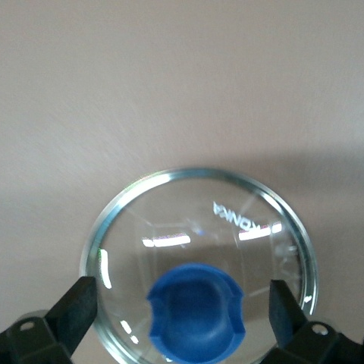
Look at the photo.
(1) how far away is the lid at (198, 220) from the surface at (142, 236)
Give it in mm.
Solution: Roughly 44 mm.
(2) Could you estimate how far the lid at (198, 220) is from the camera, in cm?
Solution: 21.7 cm from the camera.
